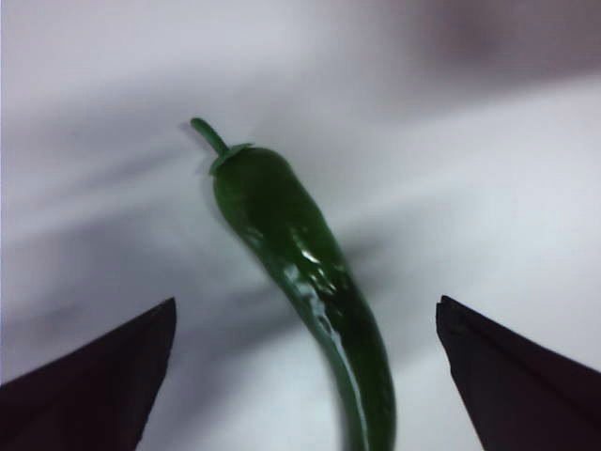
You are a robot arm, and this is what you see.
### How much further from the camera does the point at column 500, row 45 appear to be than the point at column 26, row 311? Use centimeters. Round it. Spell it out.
Five centimetres.

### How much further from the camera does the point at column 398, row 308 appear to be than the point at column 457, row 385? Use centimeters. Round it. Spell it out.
Seven centimetres.

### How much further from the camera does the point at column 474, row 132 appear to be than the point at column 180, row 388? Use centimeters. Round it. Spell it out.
Three centimetres.

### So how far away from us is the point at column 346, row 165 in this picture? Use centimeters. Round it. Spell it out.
Nineteen centimetres.

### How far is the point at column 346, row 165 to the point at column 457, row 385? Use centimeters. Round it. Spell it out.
Ten centimetres.

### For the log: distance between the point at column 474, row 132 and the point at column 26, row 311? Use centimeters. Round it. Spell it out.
Twenty centimetres.

